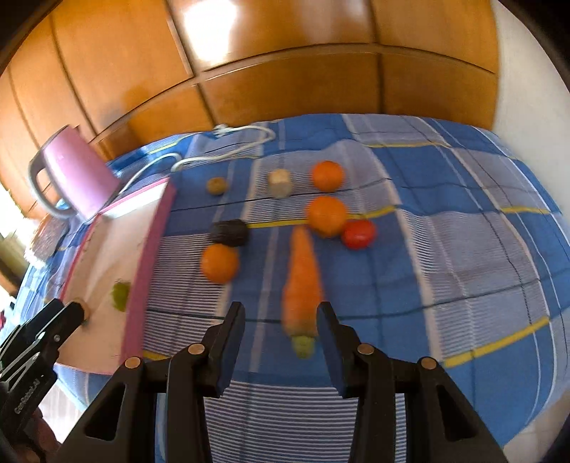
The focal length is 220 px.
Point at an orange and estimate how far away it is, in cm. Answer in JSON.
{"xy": [220, 259], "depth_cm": 18.7}
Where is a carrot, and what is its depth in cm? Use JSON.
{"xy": [301, 295], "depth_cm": 15.1}
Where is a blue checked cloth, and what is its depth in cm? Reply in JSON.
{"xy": [462, 279], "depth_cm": 14.0}
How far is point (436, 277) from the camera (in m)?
0.147
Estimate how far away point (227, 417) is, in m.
0.121
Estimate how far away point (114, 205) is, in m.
0.319
